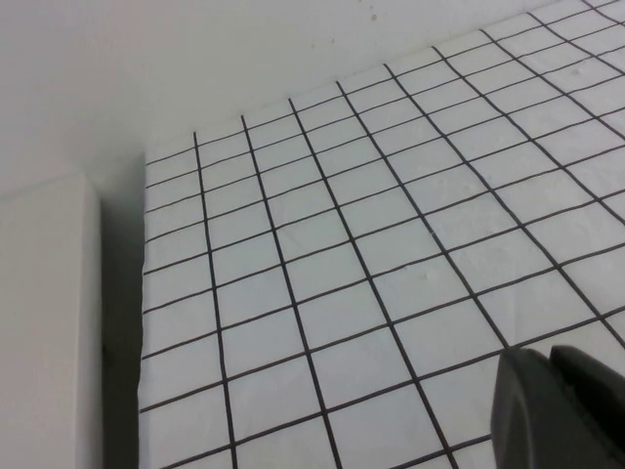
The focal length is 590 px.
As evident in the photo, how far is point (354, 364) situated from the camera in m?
0.32

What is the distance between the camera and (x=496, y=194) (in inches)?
15.69

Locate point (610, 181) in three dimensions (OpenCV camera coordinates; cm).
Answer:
(19.3, -3.9, 37.9)

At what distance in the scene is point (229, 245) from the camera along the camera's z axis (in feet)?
1.43

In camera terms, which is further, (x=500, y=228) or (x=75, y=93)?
(x=75, y=93)

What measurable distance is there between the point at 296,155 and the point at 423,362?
247 millimetres

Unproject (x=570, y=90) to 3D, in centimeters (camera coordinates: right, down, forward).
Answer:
(20.6, -12.0, 46.9)

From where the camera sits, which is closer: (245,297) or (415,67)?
(245,297)

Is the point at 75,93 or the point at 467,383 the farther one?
the point at 75,93

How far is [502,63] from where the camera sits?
20.91 inches

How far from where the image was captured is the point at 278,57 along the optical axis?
21.98 inches

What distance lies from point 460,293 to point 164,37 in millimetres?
344

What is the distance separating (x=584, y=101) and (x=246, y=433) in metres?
0.35

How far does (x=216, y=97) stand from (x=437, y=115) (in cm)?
21.2

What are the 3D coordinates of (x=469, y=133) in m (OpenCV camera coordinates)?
(0.125, -0.085, 0.463)

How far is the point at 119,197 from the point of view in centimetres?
60.6

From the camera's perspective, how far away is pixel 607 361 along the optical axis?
0.29 m

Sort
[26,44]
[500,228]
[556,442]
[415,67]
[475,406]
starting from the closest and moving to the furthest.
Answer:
[556,442], [475,406], [500,228], [26,44], [415,67]

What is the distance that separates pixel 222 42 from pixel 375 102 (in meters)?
0.15

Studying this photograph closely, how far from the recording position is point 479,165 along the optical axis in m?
0.43

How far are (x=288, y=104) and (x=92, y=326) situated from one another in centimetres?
28.5

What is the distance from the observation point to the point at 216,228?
0.46 metres

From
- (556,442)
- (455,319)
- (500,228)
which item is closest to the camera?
(556,442)
